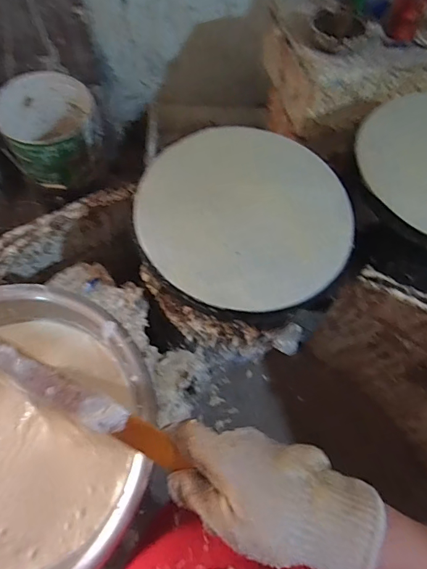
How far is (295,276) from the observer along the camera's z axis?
679 millimetres

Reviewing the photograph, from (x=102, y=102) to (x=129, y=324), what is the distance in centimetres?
110.6

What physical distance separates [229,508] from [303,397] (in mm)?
1265

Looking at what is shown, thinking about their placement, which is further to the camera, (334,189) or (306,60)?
(306,60)

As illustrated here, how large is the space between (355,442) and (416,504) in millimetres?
243

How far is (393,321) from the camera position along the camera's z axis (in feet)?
2.998

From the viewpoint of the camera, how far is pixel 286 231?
27.88 inches

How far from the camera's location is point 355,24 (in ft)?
3.021

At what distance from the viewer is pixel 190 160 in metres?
0.748

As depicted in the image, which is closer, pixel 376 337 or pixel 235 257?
pixel 235 257

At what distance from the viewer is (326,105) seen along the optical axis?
3.248 ft

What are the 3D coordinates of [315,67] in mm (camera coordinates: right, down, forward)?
(245, -520, 944)

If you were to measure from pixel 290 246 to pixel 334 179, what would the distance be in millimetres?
183

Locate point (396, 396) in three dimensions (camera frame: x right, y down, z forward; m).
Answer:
(0.566, 0.345, 1.267)

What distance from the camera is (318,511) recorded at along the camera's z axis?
0.253 metres

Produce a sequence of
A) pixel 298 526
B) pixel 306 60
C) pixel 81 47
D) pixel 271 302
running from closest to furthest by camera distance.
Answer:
pixel 298 526, pixel 271 302, pixel 306 60, pixel 81 47

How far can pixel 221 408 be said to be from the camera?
1437mm

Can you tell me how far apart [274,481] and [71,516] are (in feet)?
1.869

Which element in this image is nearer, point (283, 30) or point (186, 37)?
point (283, 30)

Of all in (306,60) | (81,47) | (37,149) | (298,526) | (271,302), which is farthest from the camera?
(81,47)

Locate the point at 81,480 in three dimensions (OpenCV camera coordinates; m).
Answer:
(-0.230, 0.341, 0.709)

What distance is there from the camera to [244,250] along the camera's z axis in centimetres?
68.1

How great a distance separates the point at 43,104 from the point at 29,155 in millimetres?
274
